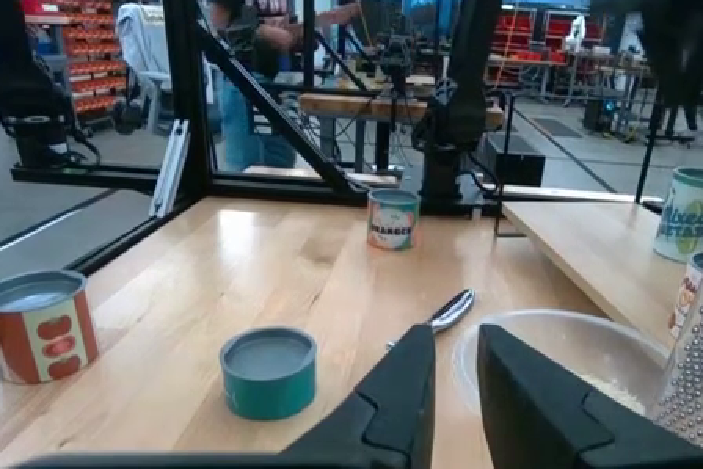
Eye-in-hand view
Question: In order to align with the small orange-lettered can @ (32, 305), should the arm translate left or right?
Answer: left

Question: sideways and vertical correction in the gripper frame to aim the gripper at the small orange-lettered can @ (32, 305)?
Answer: left: 10.5 in; down: 3.4 in

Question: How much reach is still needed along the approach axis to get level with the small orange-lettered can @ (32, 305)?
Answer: approximately 8.4 in

